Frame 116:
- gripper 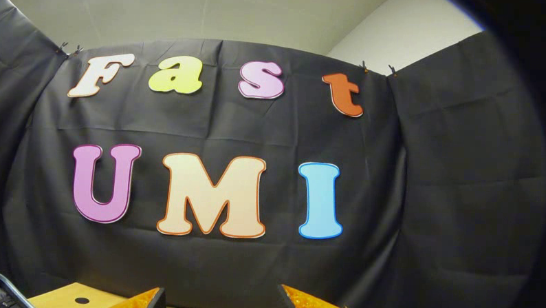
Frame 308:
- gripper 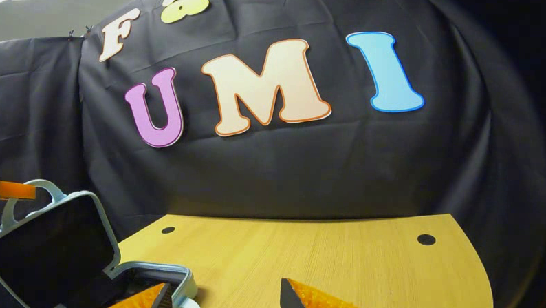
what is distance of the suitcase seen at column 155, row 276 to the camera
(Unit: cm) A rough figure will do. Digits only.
35
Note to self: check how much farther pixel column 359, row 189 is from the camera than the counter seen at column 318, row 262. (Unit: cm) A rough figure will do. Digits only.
19
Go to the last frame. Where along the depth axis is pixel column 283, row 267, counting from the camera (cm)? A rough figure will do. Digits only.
44
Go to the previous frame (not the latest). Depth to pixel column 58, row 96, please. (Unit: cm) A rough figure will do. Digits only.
62
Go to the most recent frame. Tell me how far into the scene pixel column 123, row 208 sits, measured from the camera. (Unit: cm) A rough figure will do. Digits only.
82
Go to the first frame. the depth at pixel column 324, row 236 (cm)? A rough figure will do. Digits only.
74
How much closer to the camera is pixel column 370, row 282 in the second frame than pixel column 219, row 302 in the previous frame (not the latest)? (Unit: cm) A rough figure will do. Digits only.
20
